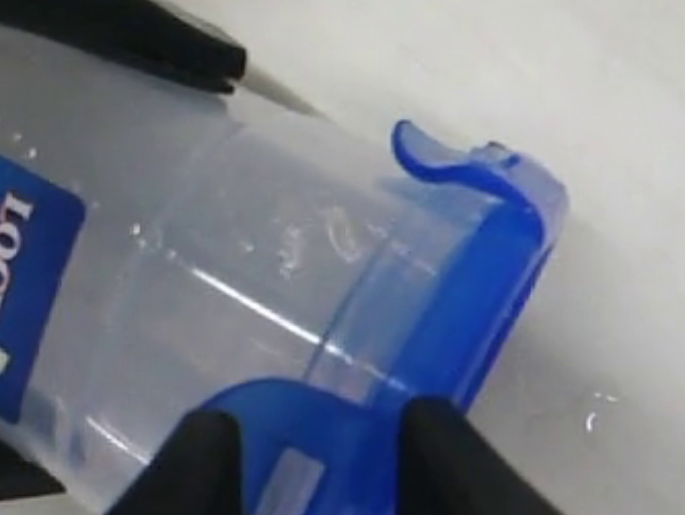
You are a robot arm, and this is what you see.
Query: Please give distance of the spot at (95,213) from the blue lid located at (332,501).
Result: 46 millimetres
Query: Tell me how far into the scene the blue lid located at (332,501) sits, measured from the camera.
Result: 120 millimetres
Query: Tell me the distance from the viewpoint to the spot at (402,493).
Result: 111 millimetres
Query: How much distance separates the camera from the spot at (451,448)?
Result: 103 millimetres
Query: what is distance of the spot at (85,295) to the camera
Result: 128 millimetres
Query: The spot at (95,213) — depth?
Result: 128 millimetres
